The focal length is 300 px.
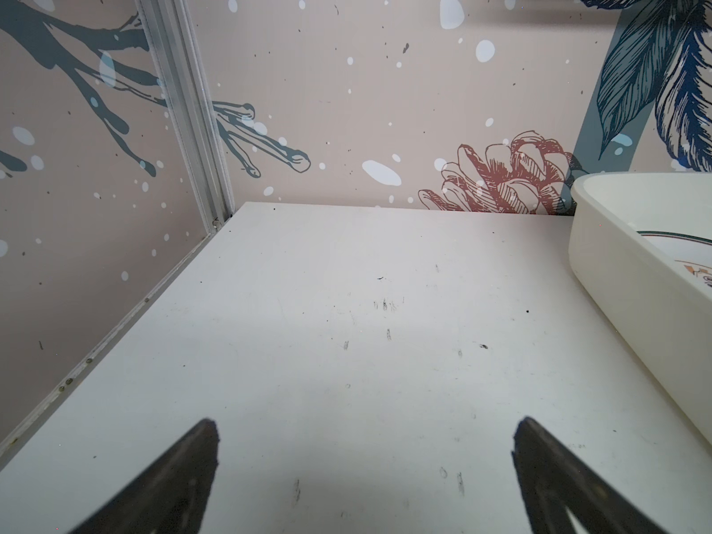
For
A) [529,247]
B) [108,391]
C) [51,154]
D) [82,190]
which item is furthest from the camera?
[529,247]

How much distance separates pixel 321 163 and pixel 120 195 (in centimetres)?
25.8

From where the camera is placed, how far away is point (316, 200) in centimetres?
50.3

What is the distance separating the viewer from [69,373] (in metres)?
0.304

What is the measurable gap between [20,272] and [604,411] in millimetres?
475

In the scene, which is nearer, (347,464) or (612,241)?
(347,464)

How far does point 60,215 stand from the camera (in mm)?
288

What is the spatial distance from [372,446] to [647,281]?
228 mm

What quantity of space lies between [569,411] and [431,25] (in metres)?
0.416

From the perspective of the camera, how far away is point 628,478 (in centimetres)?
18.2

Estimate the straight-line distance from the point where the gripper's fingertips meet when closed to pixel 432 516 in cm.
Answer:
11.8

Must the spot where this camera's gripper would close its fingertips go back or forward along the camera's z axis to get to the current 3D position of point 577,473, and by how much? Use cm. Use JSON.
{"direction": "back", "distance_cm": 2.5}

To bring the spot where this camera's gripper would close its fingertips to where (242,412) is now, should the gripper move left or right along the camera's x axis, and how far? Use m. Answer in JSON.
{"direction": "left", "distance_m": 0.082}

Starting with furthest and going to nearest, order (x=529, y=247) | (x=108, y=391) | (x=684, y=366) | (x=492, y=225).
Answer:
(x=492, y=225) → (x=529, y=247) → (x=108, y=391) → (x=684, y=366)

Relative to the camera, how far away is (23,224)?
0.260m

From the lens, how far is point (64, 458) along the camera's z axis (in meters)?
0.198

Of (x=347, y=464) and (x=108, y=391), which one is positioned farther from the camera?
(x=108, y=391)

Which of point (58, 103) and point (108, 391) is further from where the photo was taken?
point (58, 103)

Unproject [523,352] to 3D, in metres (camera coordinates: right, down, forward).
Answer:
(0.145, 0.068, 0.256)

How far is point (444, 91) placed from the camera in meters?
0.405

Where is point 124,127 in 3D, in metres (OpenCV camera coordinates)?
(-0.265, -0.150, 0.348)

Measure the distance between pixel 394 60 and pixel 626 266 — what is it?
0.343m

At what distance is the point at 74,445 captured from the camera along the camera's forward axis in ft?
0.669

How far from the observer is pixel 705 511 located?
0.168 m

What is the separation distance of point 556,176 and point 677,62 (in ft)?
0.565

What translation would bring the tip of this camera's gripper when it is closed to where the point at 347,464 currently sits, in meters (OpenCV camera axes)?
(-0.007, 0.066, 0.094)

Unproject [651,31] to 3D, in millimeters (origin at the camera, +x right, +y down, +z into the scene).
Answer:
(361, -268, 349)
